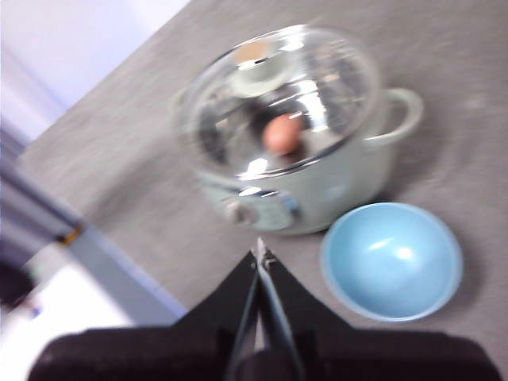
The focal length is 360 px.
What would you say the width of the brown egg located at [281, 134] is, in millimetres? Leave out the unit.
46

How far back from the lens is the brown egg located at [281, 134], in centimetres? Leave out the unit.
43.5

